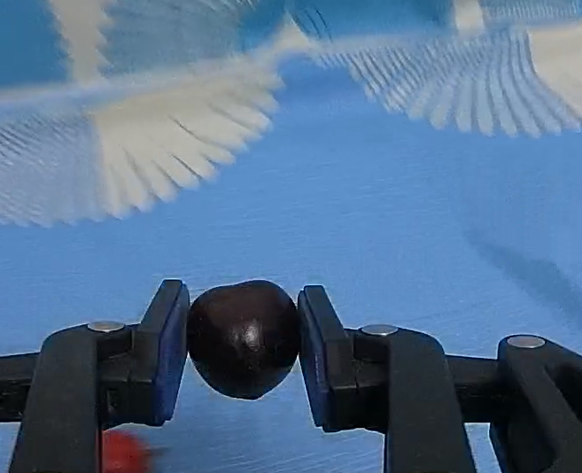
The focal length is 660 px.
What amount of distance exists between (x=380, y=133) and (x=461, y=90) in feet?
0.237

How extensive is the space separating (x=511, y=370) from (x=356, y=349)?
0.027 metres

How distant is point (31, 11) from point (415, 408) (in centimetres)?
43.7

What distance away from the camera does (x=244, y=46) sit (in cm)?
47.1

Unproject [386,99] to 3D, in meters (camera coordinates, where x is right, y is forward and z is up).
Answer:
(0.063, 0.426, 0.089)

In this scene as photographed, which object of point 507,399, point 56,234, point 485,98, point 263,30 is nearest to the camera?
point 507,399

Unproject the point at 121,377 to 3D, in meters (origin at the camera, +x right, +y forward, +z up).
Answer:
(-0.025, 0.095, -0.021)

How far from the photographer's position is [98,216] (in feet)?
1.184

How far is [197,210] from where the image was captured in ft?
1.178

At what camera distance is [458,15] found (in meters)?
0.491

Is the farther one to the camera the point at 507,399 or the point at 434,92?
the point at 434,92

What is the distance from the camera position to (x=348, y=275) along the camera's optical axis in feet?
1.038

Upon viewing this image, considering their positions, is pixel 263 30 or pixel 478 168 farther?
pixel 263 30

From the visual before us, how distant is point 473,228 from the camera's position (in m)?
0.333

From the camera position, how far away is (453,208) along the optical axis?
0.345 meters

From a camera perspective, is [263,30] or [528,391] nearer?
[528,391]

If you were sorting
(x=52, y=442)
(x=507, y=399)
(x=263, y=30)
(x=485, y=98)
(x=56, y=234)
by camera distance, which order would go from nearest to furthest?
(x=52, y=442) < (x=507, y=399) < (x=56, y=234) < (x=485, y=98) < (x=263, y=30)

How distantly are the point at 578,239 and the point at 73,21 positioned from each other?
359 millimetres

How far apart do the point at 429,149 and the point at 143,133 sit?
180mm

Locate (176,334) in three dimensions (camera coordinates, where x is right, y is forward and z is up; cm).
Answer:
(-2.1, 11.9, -1.8)

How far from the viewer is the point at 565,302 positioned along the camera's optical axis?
0.288 metres

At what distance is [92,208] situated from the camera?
36.6 cm

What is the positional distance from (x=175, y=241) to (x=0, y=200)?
0.122 metres
